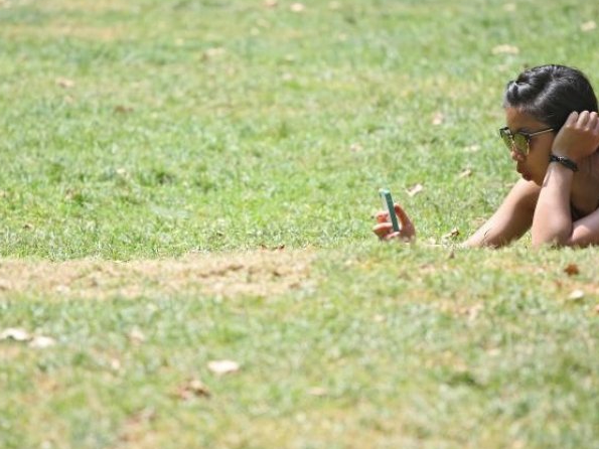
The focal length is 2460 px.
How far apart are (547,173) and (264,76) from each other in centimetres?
1226

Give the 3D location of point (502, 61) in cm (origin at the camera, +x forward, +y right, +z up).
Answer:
(2469, 204, 163)

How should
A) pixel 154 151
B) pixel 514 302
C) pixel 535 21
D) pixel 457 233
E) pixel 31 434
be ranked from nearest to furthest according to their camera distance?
pixel 31 434 → pixel 514 302 → pixel 457 233 → pixel 154 151 → pixel 535 21

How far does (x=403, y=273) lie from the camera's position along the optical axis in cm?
1158

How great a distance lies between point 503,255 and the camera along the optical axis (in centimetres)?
1220

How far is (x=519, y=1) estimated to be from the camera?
2960 centimetres

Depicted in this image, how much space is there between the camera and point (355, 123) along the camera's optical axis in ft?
69.8

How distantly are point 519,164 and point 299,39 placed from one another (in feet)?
49.1

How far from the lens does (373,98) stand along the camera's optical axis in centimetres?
2278

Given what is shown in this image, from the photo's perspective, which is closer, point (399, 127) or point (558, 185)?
point (558, 185)

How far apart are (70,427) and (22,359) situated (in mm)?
1234

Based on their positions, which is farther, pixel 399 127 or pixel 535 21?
pixel 535 21

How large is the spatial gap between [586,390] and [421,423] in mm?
829

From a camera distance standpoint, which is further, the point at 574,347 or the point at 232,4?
the point at 232,4

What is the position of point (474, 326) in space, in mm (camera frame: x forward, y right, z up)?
(10372, 739, -431)

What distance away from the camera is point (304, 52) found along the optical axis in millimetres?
26287

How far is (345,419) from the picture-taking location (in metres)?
8.95

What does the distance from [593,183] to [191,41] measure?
1525cm

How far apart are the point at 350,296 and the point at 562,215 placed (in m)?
1.67

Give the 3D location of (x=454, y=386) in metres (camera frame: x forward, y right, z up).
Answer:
(9.42, 0.59, -0.62)

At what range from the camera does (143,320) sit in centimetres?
1075

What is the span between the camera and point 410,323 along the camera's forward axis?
1041 centimetres

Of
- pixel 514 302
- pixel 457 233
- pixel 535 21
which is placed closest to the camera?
pixel 514 302
